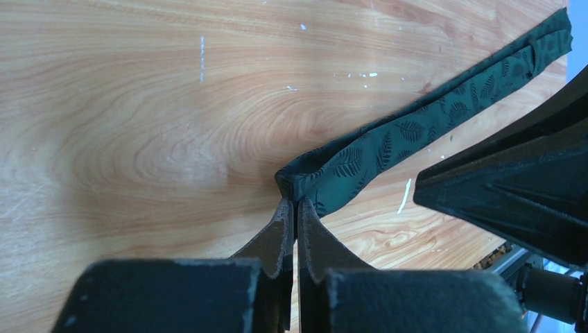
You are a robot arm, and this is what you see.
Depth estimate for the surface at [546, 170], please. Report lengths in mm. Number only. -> 134
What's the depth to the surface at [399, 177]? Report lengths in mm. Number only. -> 255
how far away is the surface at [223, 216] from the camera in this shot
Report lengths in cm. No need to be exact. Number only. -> 16
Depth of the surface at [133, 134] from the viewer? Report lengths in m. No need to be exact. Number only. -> 0.13
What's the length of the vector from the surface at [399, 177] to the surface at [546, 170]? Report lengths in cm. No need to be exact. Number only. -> 12
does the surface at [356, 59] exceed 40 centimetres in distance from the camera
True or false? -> False
